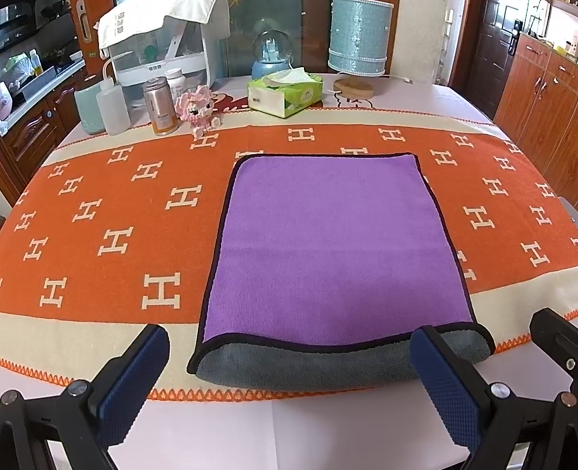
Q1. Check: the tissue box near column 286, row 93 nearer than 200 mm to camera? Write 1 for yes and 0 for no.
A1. 0

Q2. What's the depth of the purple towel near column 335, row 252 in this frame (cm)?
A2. 32.5 cm.

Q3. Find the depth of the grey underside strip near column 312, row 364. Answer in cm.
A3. 23.2 cm.

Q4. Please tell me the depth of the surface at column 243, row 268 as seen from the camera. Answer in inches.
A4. 12.2 in.

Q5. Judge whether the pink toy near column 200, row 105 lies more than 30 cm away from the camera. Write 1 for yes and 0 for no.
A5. 1

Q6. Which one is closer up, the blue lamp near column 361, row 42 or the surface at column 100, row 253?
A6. The surface at column 100, row 253.

